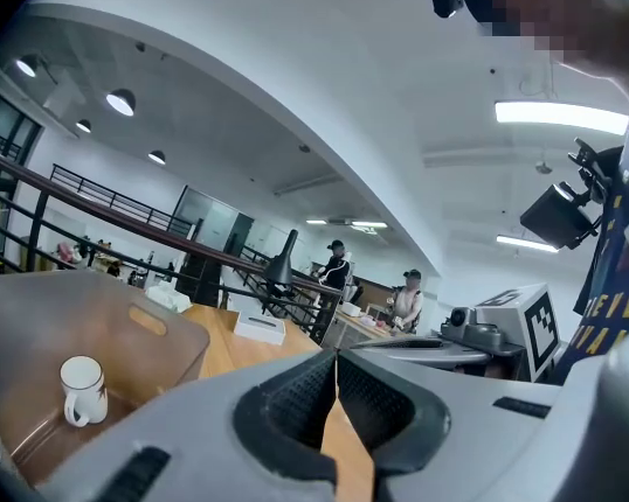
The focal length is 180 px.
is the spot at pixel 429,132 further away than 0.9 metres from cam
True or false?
True.

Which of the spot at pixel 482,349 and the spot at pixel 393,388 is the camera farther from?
The spot at pixel 482,349 is further away.

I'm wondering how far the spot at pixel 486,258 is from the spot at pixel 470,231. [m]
About 0.78 metres apart.

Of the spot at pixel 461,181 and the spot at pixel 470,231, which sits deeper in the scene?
Looks like the spot at pixel 470,231.

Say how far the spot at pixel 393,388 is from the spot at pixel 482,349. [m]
Estimated: 0.11 metres.

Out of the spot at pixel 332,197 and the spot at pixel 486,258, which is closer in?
The spot at pixel 486,258.

